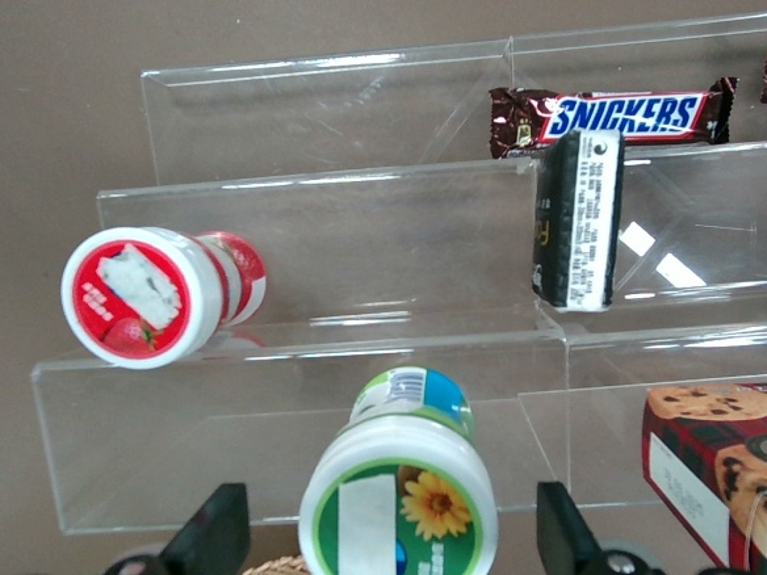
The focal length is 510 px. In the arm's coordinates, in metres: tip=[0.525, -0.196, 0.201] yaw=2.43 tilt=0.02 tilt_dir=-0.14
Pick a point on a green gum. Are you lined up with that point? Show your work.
Green gum: at (399, 508)
Where the gripper would land: (394, 489)
Offset right in the image ≈ 0.003 m
Offset up in the image ≈ 0.005 m (as if seen from straight overhead; perspective puts the point's pixel below the landing spot)
Image right, in the arm's axes = (cos(yaw), sin(yaw)) = (cos(2.43), sin(2.43)) = (-0.757, 0.653)
Image up, in the arm's axes = (-sin(yaw), cos(yaw)) = (-0.653, -0.757)
Move = offset right × image right + offset up × image up = 0.003 × (-0.757, 0.653) + 0.005 × (-0.653, -0.757) = (-0.006, -0.002) m
Target = tip + move = (0.525, -0.196) + (-0.006, -0.002) = (0.519, -0.198) m
Length of the move = √((-0.006)² + (-0.002)²) = 0.006 m
Lined up (within 0.02 m)? 0.006 < 0.02, so yes
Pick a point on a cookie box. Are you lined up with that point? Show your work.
Cookie box: at (751, 486)
Where the gripper would land: (394, 489)
Offset right in the image ≈ 0.100 m
Offset up in the image ≈ 0.006 m
Image right, in the arm's axes = (cos(yaw), sin(yaw)) = (cos(2.43), sin(2.43)) = (-0.757, 0.653)
Image up, in the arm's axes = (-sin(yaw), cos(yaw)) = (-0.653, -0.757)
Move = offset right × image right + offset up × image up = 0.100 × (-0.757, 0.653) + 0.006 × (-0.653, -0.757) = (-0.080, 0.061) m
Target = tip + move = (0.525, -0.196) + (-0.080, 0.061) = (0.445, -0.135) m
Length of the move = √((-0.080)² + 0.061²) = 0.101 m
Lined up (within 0.02 m)? 0.101 ≥ 0.02, so no
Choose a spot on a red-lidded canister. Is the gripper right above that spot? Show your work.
Red-lidded canister: at (156, 296)
Where the gripper would land: (394, 489)
Offset right in the image ≈ -0.091 m
Offset up in the image ≈ 0.058 m
Image right, in the arm's axes = (cos(yaw), sin(yaw)) = (cos(2.43), sin(2.43)) = (-0.757, 0.653)
Image up, in the arm's axes = (-sin(yaw), cos(yaw)) = (-0.653, -0.757)
Move = offset right × image right + offset up × image up = -0.091 × (-0.757, 0.653) + 0.058 × (-0.653, -0.757) = (0.031, -0.103) m
Target = tip + move = (0.525, -0.196) + (0.031, -0.103) = (0.556, -0.299) m
Length of the move = √(0.031² + (-0.103)²) = 0.108 m
Lined up (within 0.02 m)? 0.108 ≥ 0.02, so no
